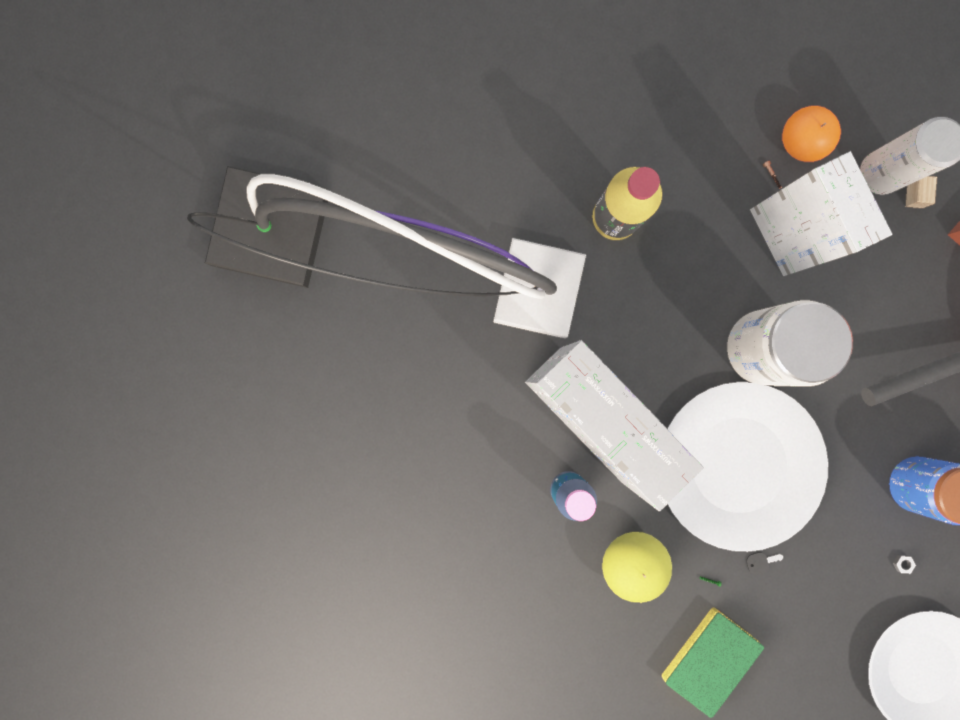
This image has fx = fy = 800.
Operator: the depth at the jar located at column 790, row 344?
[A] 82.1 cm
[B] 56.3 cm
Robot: [A]
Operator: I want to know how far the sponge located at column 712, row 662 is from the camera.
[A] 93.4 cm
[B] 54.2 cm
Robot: [A]
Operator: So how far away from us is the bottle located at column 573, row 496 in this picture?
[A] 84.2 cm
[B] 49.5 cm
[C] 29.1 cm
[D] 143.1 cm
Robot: [A]
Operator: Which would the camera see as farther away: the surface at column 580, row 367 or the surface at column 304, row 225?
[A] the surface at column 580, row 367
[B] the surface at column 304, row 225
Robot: [B]
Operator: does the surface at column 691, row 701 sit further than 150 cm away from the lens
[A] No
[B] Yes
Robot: [A]
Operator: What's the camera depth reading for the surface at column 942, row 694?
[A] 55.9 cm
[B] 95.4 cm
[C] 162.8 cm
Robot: [B]
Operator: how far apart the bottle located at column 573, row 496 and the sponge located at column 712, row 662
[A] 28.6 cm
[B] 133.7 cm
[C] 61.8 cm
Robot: [A]
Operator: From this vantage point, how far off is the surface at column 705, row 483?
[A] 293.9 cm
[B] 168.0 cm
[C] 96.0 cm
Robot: [C]
